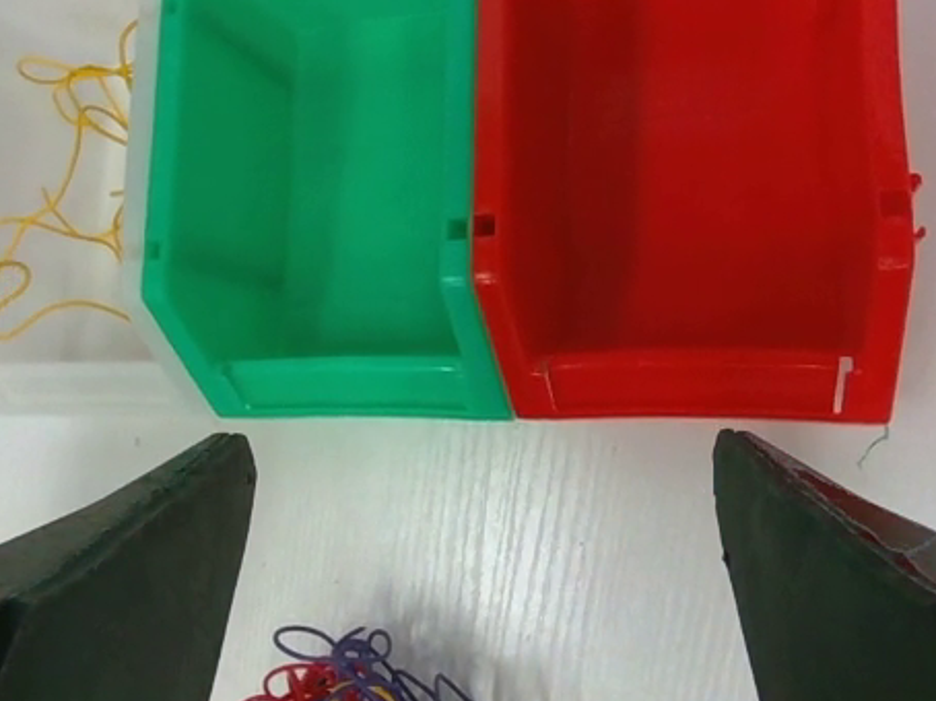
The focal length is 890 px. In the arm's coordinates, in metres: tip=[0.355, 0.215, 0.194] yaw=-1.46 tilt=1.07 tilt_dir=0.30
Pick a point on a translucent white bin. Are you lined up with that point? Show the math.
Translucent white bin: pixel (50, 3)
Going straight down, the gripper lands at: (651, 466)
Offset right in the picture ≈ -0.224 m
Offset up in the picture ≈ 0.187 m
Picture right, in the arm's axes = (cos(yaw), sin(yaw)) = (cos(-1.46), sin(-1.46)) = (0.111, -0.994)
Picture up, in the arm's axes = (-sin(yaw), cos(yaw)) = (0.994, 0.111)
Move = offset right · picture right + offset up · picture up = -0.224 · (0.111, -0.994) + 0.187 · (0.994, 0.111) = (0.161, 0.243) m
Target = tip + move = (0.355, 0.215) + (0.161, 0.243) = (0.516, 0.458) m
Distance to move = √(0.161² + 0.243²) = 0.291 m
Lined up (within 0.02 m)? 0.291 ≥ 0.02, so no
